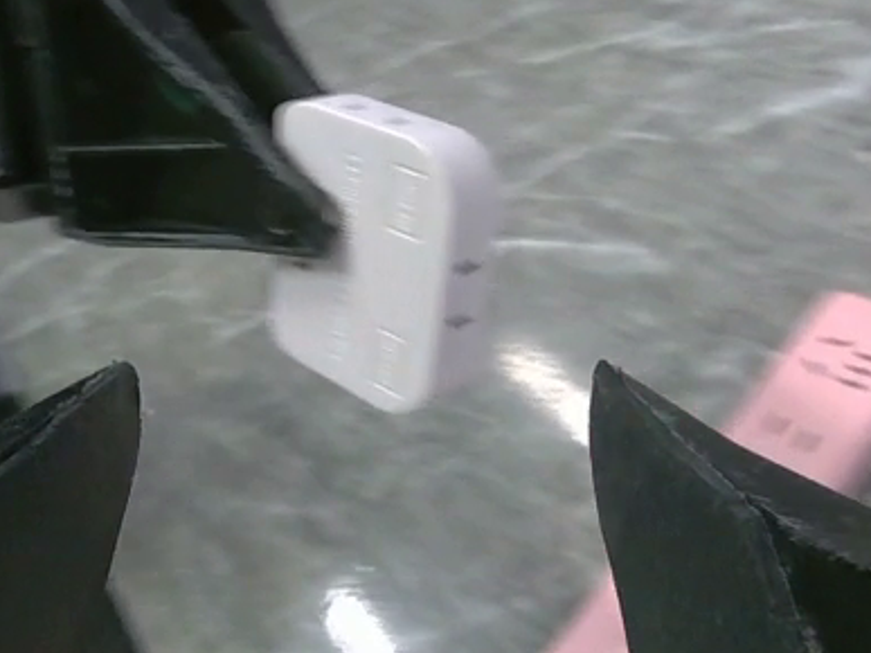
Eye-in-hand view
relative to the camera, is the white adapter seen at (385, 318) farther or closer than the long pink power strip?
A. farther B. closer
B.
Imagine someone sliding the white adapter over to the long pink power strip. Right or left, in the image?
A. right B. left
A.
